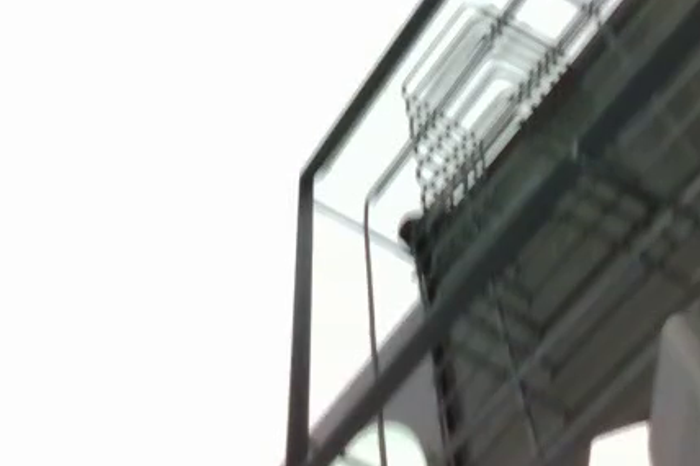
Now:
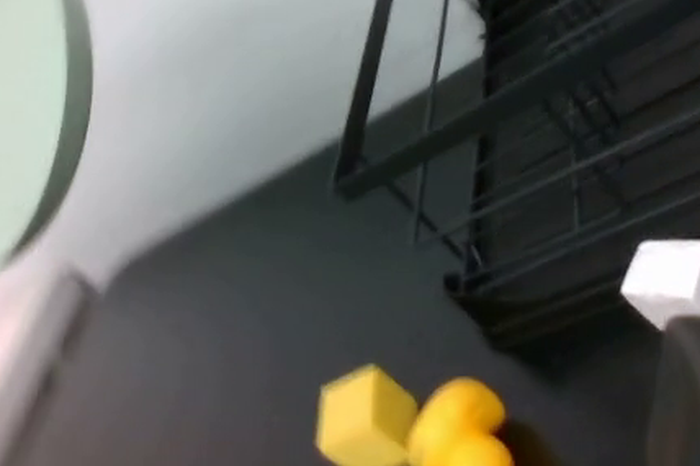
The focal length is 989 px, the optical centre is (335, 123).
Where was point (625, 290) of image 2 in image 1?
out of view
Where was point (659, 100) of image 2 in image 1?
[571, 298]
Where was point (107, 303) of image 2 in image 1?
out of view
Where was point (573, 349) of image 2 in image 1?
out of view
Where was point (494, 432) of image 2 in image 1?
out of view
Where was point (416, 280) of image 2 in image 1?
out of view
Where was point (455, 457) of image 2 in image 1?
out of view
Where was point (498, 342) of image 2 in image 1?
out of view
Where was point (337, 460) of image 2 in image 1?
out of view
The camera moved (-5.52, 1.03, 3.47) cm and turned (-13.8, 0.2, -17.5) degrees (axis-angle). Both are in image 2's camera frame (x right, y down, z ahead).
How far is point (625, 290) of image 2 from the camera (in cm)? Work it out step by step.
Match in image 1: out of view, so can't triangulate
Estimated depth ≈ 42.7 cm
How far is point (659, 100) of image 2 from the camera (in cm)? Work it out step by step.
Match in image 1: (571, 298)
Lens distortion: small
Without the rotation = (571, 298) rotated by (13.8, -0.2, 17.5) degrees = (536, 122)
Parallax in x = 536 - 659 = -123 px
Pixels from centre = 536 - 335 = 201 px
Depth = (focal length * move right - pixels from centre * move ahead) / parallax = (989 * (-5.52) - 201 * 3.47) / (-123) = (-5459.28 - 697.47) / (-123) = -6156.75 / (-123) = 50.1 cm
